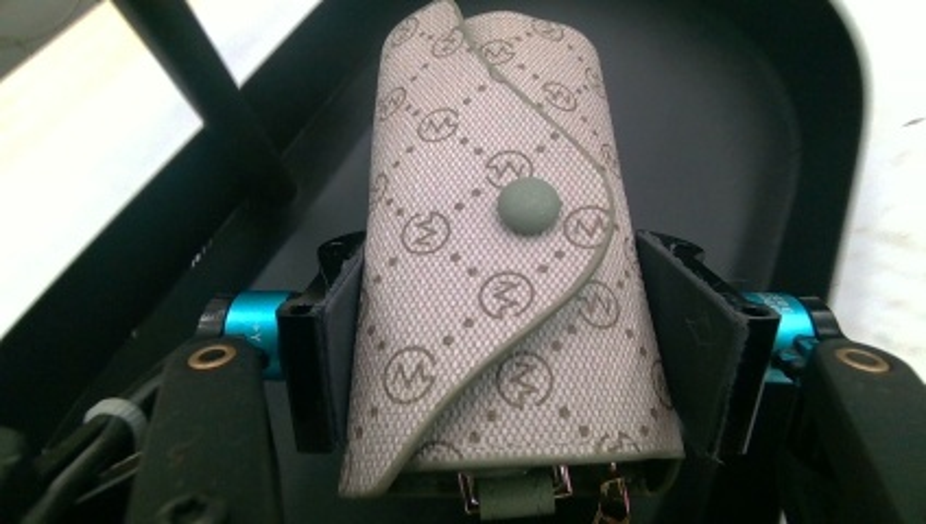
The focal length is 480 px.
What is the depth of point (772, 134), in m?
0.151
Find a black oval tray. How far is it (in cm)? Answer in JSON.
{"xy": [745, 132], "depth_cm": 15.2}
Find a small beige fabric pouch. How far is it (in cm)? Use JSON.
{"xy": [503, 263], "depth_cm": 7.7}
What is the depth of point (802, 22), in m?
0.150
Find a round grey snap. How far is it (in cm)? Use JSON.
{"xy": [529, 208], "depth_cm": 7.8}
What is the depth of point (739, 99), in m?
0.158
